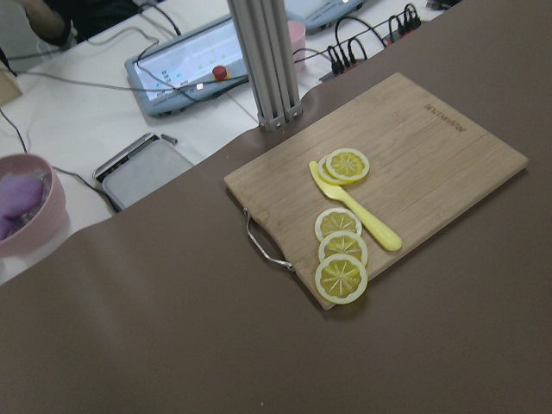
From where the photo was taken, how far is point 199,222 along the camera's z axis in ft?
1.823

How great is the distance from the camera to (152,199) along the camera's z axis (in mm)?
588

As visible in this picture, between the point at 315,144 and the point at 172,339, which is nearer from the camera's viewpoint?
the point at 172,339

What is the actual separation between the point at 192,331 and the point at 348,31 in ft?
2.384

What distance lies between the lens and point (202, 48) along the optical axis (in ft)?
2.929

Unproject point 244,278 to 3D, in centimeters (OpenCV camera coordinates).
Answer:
(-4.0, 8.6, 50.1)

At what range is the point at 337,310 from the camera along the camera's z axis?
461 mm

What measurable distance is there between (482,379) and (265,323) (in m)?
0.233

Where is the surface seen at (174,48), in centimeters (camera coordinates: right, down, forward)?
(-23.1, -36.5, 91.0)

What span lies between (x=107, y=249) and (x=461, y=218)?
46.8 centimetres

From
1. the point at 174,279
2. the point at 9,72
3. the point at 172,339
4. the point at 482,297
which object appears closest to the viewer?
the point at 482,297

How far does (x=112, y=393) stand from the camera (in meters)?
0.450

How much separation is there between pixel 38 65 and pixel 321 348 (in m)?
1.020

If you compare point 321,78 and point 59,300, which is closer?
point 59,300

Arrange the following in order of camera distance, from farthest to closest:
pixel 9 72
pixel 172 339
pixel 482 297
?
1. pixel 9 72
2. pixel 172 339
3. pixel 482 297

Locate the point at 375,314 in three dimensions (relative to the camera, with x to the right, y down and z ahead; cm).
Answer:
(11.2, 11.9, 45.2)

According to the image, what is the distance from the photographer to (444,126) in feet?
1.823

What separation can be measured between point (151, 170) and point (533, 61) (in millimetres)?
653

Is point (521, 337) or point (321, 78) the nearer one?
point (521, 337)

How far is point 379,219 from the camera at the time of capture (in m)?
0.495

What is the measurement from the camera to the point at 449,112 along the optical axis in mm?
567

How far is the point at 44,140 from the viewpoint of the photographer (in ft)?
2.806

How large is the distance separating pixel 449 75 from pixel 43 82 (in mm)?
915
